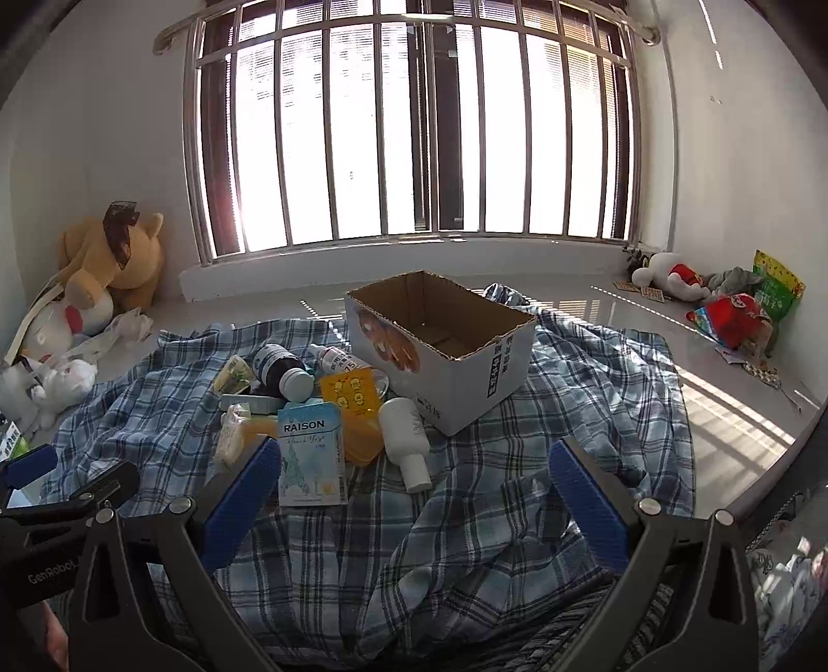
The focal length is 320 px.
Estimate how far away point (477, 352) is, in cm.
26.9
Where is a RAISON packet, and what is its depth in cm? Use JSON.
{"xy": [311, 455], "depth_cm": 23.8}
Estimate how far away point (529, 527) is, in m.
0.203
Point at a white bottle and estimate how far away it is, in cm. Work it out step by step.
Location: (407, 440)
Edges: (385, 451), (427, 439)
Span in the image = √((427 − 385)² + (451 − 439)²) = 44 px
Physical span ≈ 3.8 cm
Depth = focal length × physical span ÷ span in the image = 320 × 3.8 ÷ 44 = 27.6 cm
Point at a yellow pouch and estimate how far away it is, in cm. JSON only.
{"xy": [350, 393], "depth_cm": 32.8}
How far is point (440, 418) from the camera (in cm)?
30.4
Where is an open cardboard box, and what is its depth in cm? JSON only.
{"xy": [456, 331], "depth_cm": 44.9}
